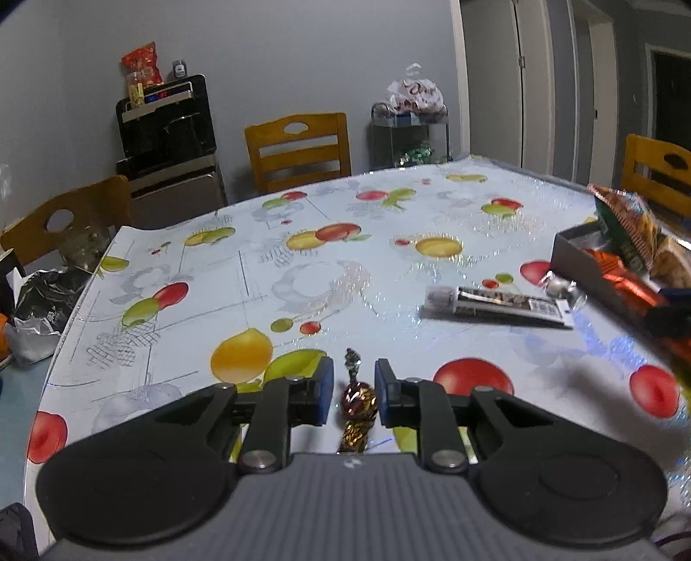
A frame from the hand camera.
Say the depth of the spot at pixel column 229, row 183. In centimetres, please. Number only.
132.7
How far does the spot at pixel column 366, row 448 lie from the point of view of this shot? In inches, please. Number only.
6.4
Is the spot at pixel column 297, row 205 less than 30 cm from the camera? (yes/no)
no
